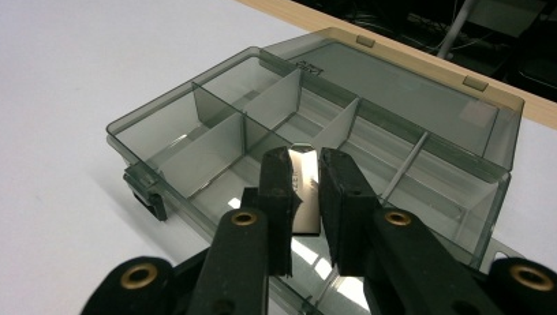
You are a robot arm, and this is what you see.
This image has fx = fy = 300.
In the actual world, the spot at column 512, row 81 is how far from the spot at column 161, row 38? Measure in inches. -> Somewhere around 34.8 in.
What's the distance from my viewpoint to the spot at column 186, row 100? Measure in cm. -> The depth is 20.5 cm.
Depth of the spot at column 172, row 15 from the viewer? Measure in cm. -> The camera is 34.8 cm from the spot at column 172, row 15.
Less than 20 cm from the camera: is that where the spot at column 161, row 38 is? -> no
